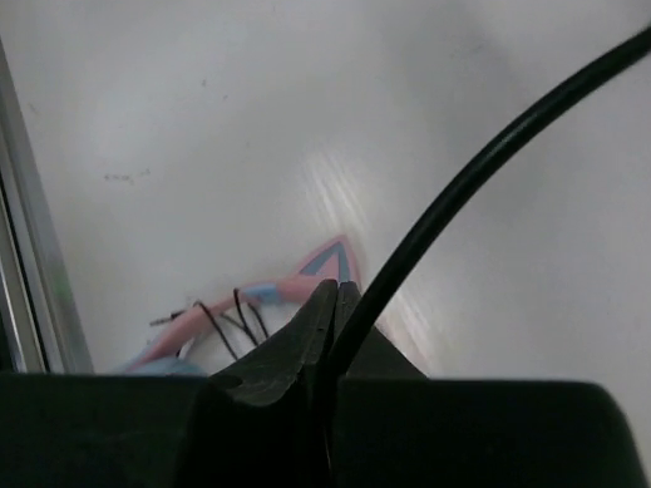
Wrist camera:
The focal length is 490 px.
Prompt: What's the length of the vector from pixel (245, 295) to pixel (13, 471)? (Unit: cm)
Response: Approximately 31.2 centimeters.

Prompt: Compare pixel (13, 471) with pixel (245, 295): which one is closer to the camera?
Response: The closer one is pixel (13, 471).

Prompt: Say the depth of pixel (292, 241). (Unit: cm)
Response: 37.4 centimeters, roughly.

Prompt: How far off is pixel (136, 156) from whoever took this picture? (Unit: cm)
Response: Close to 42.0 centimeters.

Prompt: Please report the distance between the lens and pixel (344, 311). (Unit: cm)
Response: The depth is 11.5 centimeters.

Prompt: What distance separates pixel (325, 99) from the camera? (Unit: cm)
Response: I'd say 40.3 centimeters.

